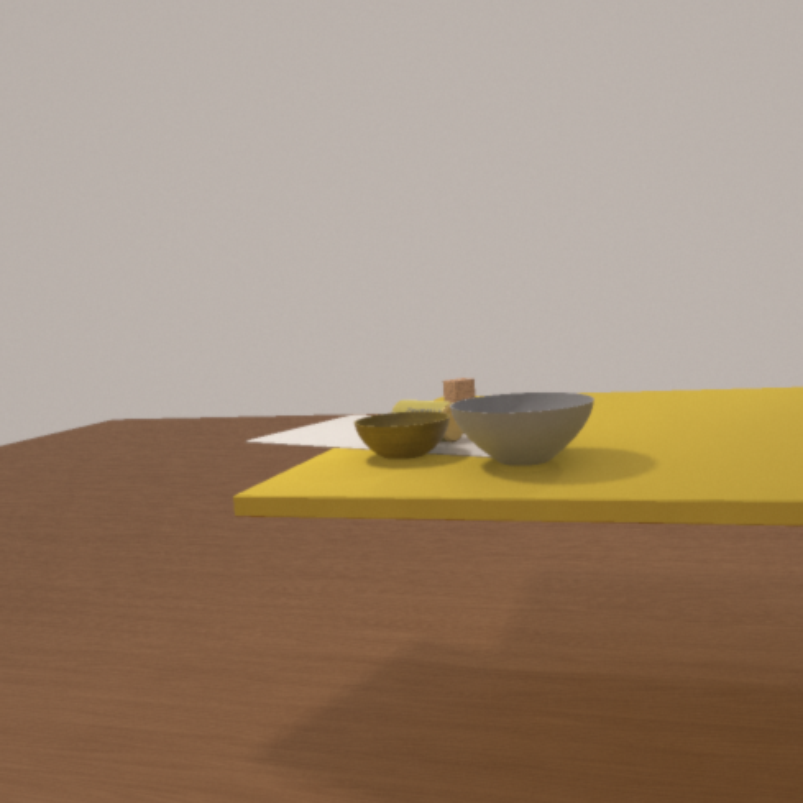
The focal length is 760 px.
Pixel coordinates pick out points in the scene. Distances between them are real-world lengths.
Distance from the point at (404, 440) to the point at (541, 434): 21.9 centimetres
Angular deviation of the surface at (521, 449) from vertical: 45°
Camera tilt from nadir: 83°
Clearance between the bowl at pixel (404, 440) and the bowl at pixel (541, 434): 3.0 centimetres
